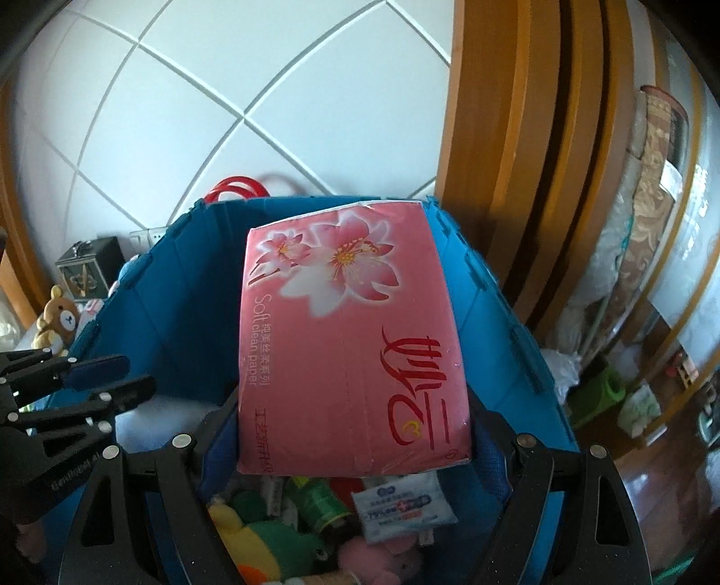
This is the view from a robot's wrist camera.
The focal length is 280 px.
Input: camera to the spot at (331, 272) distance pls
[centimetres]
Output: approx. 11.2 centimeters
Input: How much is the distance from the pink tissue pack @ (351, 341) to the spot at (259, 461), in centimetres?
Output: approx. 5.7 centimeters
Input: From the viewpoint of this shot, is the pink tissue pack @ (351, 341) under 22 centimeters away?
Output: yes
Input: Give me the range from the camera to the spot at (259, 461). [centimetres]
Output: approx. 8.5 centimeters
